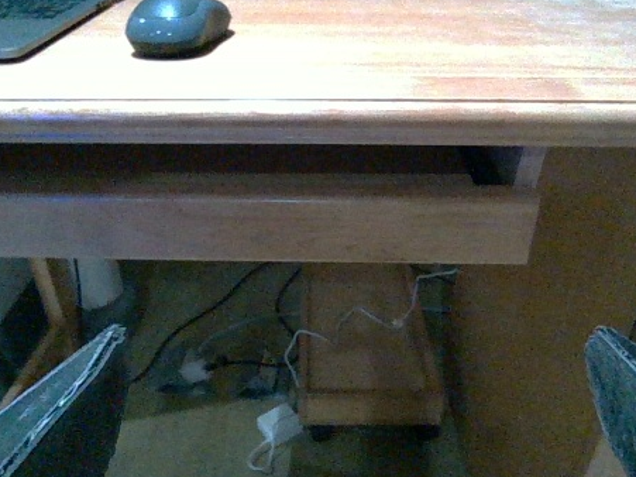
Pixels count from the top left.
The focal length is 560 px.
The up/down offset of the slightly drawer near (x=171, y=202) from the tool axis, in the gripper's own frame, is 0.094 m down.
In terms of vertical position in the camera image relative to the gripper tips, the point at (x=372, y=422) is further down.
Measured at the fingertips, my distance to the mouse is 0.330 m.
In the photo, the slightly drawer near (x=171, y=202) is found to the left of the gripper.
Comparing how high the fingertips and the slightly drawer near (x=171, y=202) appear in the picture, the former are lower.
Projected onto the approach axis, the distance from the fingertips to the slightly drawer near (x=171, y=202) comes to 0.231 m.
